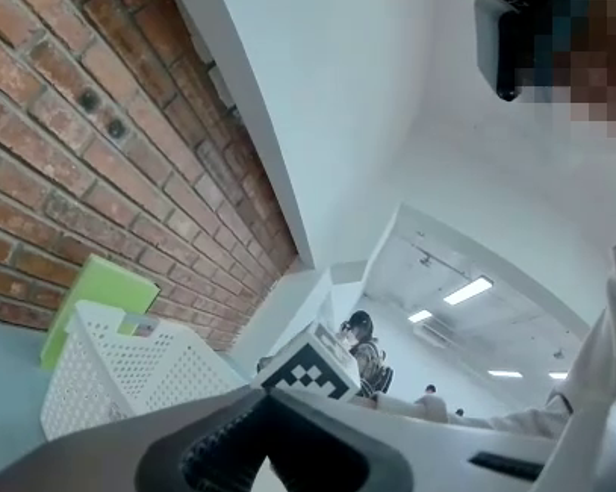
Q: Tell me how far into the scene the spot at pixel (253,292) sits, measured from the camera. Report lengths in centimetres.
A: 107.7 cm, roughly.
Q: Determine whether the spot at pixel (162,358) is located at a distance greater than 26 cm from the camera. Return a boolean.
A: true
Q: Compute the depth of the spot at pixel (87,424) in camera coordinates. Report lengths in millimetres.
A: Its depth is about 123 mm.
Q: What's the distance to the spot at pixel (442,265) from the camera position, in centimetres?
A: I'd estimate 334.6 cm.
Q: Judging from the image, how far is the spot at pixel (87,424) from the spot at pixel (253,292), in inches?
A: Just about 37.6 in.
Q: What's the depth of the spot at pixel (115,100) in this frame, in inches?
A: Its depth is about 11.4 in.
